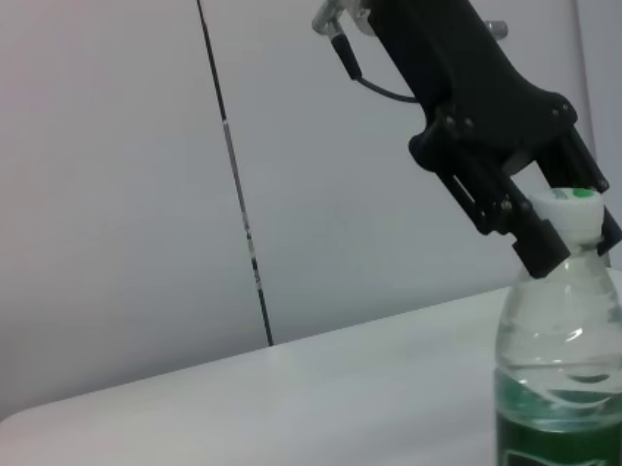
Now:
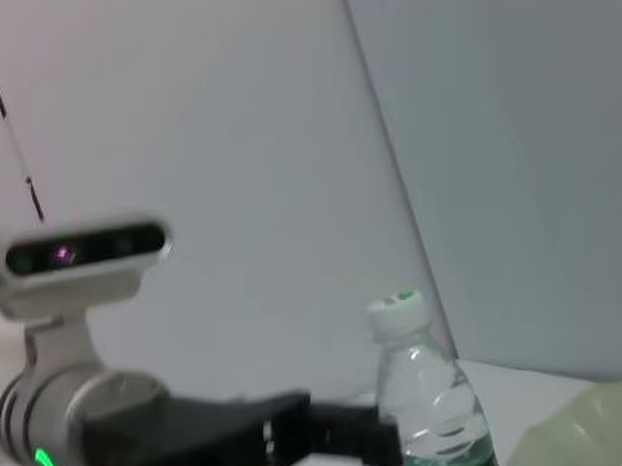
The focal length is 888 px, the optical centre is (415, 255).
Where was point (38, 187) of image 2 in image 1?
[215, 15]
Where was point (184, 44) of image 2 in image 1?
out of view
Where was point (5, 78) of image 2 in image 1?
out of view
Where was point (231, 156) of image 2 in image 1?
hidden
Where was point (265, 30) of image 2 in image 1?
out of view
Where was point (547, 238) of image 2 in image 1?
out of view
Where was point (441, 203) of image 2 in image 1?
out of view
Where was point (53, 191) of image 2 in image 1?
[228, 22]
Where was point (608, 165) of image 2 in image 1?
out of view
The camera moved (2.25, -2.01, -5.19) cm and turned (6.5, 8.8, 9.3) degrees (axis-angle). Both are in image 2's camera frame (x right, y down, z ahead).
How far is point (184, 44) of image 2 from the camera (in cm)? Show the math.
In image 1: out of view, so can't triangulate
Estimated depth ≈ 89.2 cm
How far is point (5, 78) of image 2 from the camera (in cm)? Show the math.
In image 1: out of view, so can't triangulate
Estimated depth ≈ 82.3 cm
